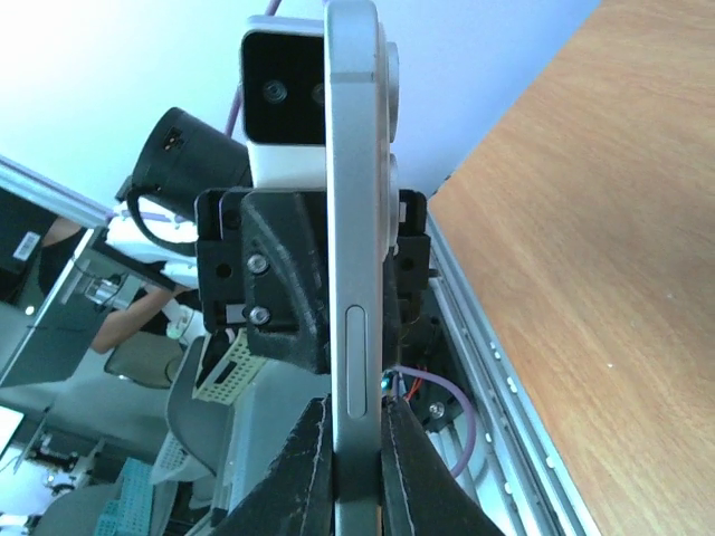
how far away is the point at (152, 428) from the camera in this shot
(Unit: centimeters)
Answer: Approx. 247.3 centimeters
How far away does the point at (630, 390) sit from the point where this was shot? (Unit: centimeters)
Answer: Approx. 28.6 centimeters
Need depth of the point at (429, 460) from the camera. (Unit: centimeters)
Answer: Approx. 6.4 centimeters
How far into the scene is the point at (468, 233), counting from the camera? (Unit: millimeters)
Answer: Approx. 526 millimeters
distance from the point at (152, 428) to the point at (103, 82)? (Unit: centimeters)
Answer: Approx. 235.6 centimeters
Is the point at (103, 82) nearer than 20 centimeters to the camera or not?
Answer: No
